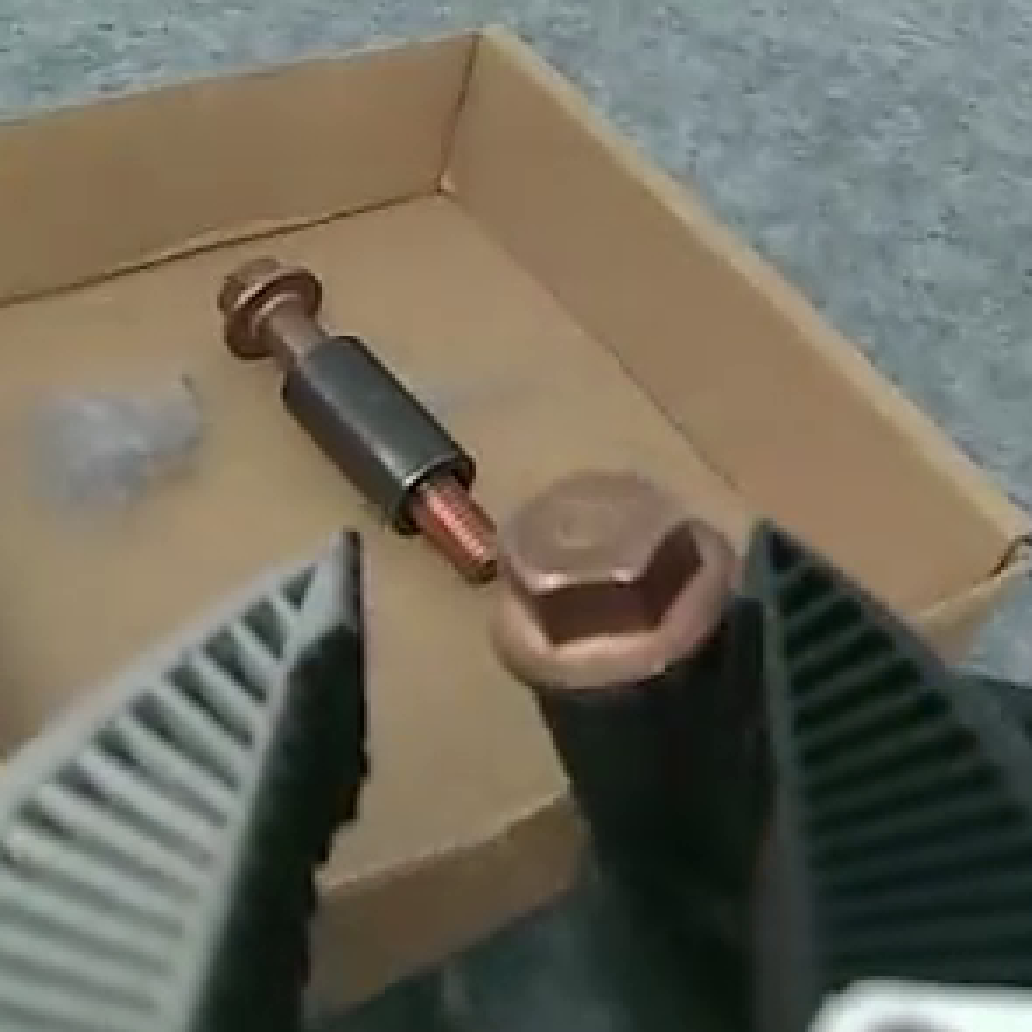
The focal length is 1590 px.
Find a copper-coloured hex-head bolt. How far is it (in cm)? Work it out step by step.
Pixel: (267, 302)
Edge pixels: (271, 260), (271, 355)
Size in the image = 355 - 260 = 95 px
True size: about 1.6 cm
Distance = focal length * true size / size in the image = 1590 * 1.6 / 95 = 26.8 cm
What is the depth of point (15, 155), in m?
0.258
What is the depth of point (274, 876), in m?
0.096
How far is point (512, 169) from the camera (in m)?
0.301
